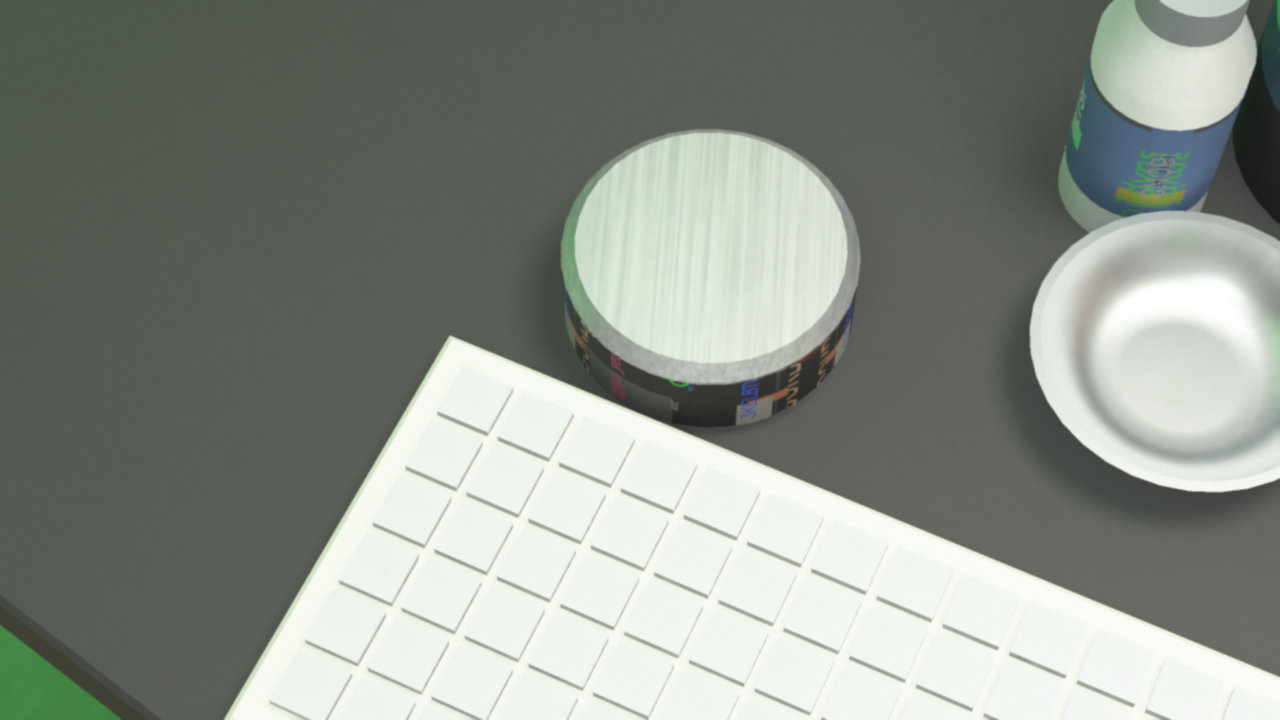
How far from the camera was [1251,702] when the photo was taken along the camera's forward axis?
0.62 metres

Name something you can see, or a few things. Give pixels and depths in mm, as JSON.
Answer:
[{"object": "bowl", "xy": [1167, 349], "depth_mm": 684}]

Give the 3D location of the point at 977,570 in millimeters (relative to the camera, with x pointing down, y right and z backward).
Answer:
(57, 91, -638)

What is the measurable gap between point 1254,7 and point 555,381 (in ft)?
0.86

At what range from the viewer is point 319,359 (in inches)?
27.07

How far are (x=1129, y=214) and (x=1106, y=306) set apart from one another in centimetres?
2.8

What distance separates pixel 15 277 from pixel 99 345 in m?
0.04

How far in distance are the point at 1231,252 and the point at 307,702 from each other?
294 mm

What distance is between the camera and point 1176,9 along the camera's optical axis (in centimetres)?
62.2

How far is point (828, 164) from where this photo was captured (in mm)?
721

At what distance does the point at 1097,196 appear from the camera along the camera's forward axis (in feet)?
2.27

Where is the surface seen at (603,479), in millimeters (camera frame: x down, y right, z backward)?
(33, -10, -649)

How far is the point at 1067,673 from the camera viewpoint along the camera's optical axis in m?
0.62

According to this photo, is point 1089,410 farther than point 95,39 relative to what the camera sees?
No

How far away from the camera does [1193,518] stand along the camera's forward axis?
0.66m

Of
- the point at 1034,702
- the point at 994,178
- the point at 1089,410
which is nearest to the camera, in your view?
the point at 1034,702

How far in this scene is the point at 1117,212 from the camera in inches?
27.26

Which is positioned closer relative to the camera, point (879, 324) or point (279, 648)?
point (279, 648)
